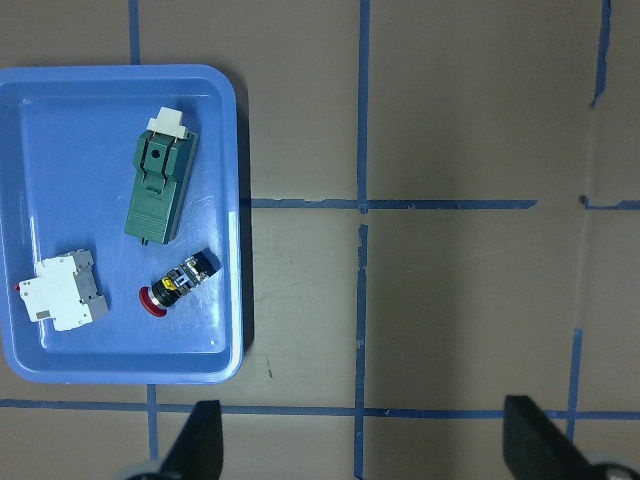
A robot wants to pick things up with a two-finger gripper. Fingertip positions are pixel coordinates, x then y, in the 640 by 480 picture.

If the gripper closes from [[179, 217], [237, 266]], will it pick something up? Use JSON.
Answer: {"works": false, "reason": "misses"}

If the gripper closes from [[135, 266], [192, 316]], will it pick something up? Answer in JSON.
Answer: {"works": true}

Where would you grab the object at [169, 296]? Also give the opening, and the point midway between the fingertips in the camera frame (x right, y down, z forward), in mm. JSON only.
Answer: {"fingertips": [[166, 262], [195, 299]], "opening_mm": 51, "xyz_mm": [-155, 43, 507]}

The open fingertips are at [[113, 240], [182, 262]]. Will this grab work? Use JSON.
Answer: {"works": false, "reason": "slips"}

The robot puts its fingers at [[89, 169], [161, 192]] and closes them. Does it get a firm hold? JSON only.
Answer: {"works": false, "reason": "finger_hits_object"}

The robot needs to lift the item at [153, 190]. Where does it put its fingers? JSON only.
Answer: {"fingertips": [[132, 170], [192, 188]]}

